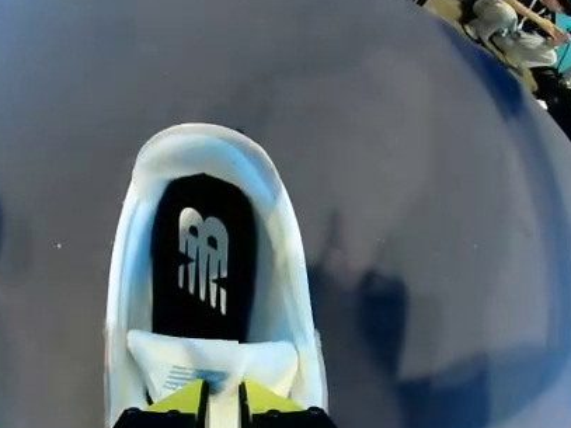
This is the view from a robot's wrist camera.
Query: I want to know how far the tongue @ (199, 364) is from the camera. Use mm. Roughly is fine.
Result: I'd say 100 mm.
Query: Find the depth of the insole @ (204, 254). Use mm. Roughly is fine.
Result: Roughly 159 mm from the viewpoint.
Query: Between the insole @ (204, 254) and the spot at (25, 184), what's the distance in mm? Roughly is fine.
Result: 183 mm
Query: Could you estimate how far the spot at (413, 93) is from the camera in mm? Roughly is fine.
Result: It's roughly 251 mm from the lens.
Query: How far back from the lens is the spot at (25, 184) in mm? Roughly is fine.
Result: Estimated at 182 mm.
